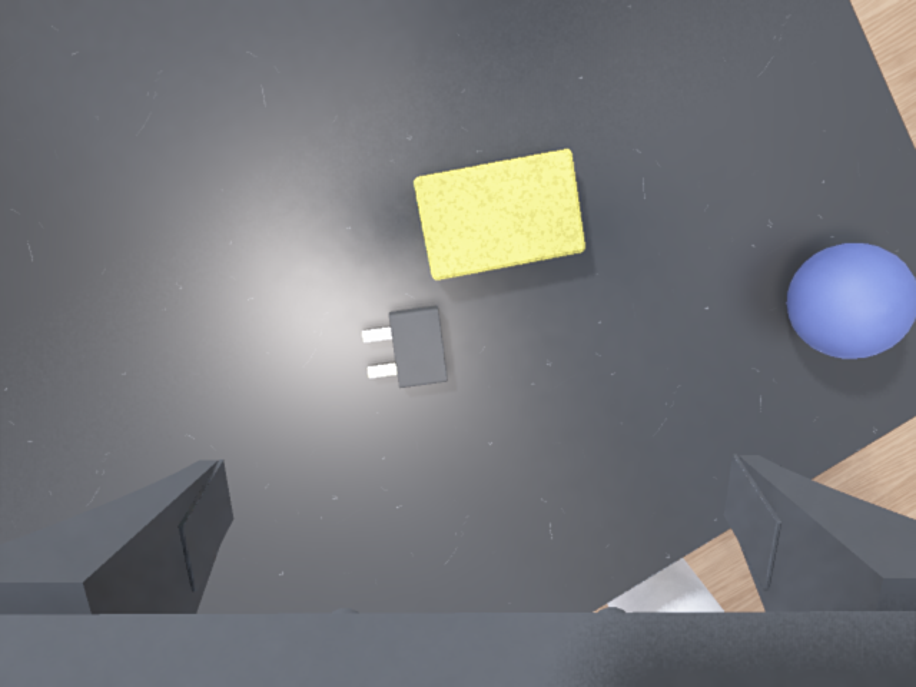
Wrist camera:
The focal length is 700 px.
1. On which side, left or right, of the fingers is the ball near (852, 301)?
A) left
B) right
B
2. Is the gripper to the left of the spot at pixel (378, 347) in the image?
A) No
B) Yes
A
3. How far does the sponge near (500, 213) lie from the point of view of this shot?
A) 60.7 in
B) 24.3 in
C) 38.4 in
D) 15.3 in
D
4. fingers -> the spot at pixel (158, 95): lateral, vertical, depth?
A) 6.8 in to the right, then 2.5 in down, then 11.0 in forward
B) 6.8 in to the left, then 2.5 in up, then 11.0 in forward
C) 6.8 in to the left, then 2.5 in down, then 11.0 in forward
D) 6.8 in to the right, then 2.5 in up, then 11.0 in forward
B
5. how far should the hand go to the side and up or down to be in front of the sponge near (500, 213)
0.6 in to the right, then 0.1 in up.
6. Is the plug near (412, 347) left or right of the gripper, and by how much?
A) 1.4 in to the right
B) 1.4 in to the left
B
